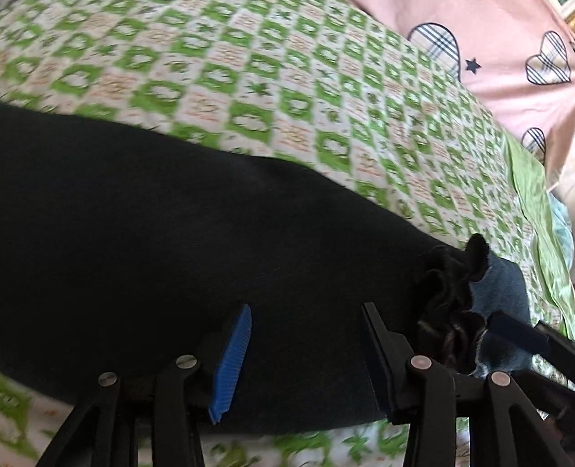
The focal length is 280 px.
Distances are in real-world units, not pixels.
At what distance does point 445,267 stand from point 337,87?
253mm

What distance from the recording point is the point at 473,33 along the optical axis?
1.282ft

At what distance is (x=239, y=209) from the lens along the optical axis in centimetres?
15.2

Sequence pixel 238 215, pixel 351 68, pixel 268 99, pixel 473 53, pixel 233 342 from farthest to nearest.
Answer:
pixel 473 53 → pixel 351 68 → pixel 268 99 → pixel 238 215 → pixel 233 342

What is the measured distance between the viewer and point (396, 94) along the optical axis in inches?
14.57

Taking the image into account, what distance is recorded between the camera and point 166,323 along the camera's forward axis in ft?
0.38

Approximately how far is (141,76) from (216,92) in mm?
69

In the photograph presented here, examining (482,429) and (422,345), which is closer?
(482,429)

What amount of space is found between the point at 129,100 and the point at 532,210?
2.632ft

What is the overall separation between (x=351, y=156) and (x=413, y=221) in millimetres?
86

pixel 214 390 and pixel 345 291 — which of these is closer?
pixel 214 390

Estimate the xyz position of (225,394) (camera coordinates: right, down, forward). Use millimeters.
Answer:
(-20, 49, 74)

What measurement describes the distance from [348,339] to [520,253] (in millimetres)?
398

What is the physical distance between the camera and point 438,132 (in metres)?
0.38

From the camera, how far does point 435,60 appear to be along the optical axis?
467 mm

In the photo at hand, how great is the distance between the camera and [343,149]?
25.7cm

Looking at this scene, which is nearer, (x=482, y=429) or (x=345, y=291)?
(x=482, y=429)

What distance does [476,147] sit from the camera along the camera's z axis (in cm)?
43.6

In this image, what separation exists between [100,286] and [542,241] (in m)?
0.73

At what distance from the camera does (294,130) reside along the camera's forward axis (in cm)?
23.5

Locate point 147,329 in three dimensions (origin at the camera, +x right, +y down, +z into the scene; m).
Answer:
(-0.064, 0.043, 0.111)

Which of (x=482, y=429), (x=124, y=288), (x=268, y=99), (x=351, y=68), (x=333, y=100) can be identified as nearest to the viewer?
(x=482, y=429)

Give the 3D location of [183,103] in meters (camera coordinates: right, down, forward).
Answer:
(-0.082, -0.101, 0.192)
